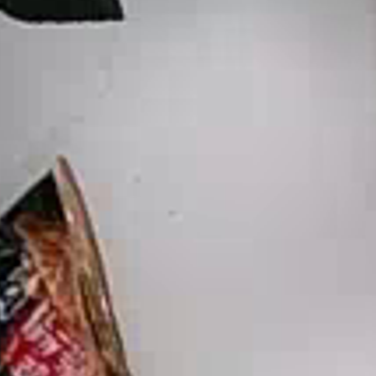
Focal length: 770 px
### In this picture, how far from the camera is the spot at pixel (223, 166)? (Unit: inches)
14.8 in.

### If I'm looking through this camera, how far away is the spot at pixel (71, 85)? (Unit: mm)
305 mm.

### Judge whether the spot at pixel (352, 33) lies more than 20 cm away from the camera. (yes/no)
Yes.

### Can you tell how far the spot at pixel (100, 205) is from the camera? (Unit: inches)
13.0 in.

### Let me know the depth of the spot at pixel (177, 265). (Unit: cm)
37.3 cm.

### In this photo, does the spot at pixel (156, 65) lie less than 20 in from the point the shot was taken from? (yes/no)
Yes.

